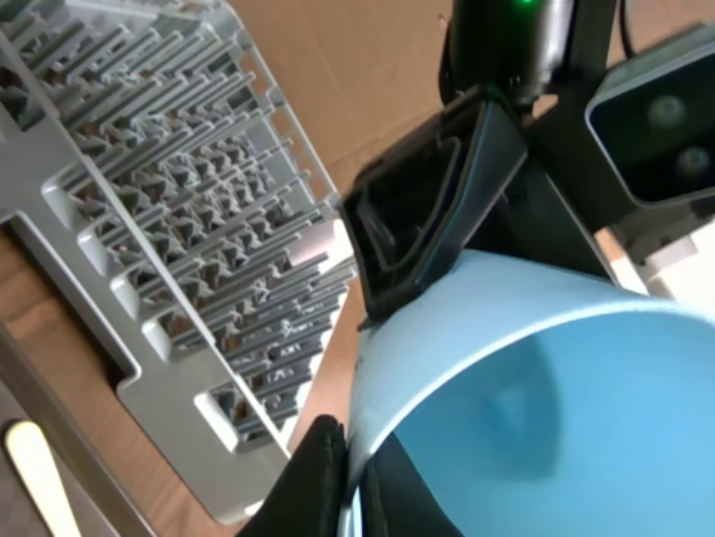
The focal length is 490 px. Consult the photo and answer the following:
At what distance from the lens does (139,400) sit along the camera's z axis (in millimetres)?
382

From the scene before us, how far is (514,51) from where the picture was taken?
0.20 m

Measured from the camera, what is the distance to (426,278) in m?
0.12

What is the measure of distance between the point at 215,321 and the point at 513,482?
42.5cm

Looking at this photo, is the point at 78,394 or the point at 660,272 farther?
the point at 78,394

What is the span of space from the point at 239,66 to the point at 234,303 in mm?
377

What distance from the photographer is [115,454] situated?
36.1cm

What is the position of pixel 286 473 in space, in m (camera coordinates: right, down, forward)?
(-0.010, 0.029, 0.069)

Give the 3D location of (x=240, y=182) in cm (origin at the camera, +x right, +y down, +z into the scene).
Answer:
(-16.6, -12.1, 68.2)

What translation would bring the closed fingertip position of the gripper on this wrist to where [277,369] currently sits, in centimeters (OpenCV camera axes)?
(-8.5, 7.8, 43.9)

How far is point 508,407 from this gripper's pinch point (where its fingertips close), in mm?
71

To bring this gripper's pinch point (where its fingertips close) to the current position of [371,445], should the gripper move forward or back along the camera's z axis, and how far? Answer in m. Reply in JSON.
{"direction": "back", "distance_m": 0.019}

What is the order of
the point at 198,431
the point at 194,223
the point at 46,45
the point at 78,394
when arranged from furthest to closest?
the point at 194,223 → the point at 46,45 → the point at 198,431 → the point at 78,394

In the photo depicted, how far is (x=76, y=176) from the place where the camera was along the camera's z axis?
0.32 metres

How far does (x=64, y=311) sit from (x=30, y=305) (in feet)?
0.09

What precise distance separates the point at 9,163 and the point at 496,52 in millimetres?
314

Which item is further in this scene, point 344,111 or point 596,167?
point 344,111

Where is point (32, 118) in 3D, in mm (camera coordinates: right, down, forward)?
(-214, -98, 310)

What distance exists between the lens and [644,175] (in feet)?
0.50

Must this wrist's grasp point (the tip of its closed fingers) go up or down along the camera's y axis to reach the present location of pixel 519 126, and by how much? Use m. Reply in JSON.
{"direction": "up", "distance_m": 0.079}

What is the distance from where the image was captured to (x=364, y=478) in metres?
0.07

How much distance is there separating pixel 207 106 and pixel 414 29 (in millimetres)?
354

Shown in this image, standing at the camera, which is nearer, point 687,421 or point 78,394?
point 687,421

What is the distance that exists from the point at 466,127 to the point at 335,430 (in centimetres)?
9.8

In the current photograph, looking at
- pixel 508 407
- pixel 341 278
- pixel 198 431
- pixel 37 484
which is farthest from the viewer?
pixel 341 278

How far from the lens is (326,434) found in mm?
82

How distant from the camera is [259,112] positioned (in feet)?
2.39
